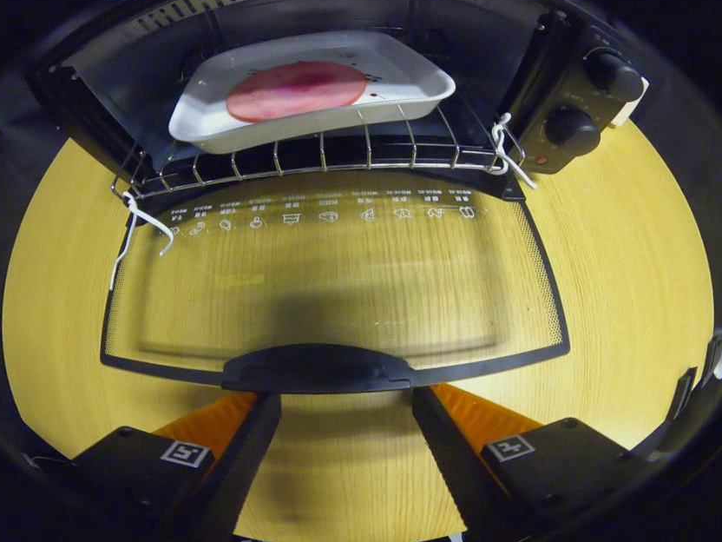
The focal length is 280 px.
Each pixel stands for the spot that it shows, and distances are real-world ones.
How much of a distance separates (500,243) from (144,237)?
269mm

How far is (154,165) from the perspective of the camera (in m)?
0.158

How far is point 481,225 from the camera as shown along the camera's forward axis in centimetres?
18.6

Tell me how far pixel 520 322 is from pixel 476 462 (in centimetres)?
12.5

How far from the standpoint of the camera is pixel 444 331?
16.6cm

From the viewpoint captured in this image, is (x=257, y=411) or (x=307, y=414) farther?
(x=307, y=414)

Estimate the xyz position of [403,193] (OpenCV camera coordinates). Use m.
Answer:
(0.029, -0.061, 0.188)

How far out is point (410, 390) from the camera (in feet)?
0.503

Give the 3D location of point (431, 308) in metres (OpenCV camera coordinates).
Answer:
(0.044, 0.027, 0.170)

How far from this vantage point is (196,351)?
0.511 ft

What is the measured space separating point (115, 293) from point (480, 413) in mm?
260

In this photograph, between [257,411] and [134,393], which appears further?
[134,393]

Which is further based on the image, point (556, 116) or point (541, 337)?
point (541, 337)

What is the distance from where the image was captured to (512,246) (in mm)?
184

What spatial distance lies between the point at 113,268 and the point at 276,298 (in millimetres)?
154

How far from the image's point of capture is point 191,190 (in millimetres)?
164

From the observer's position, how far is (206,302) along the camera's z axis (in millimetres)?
165
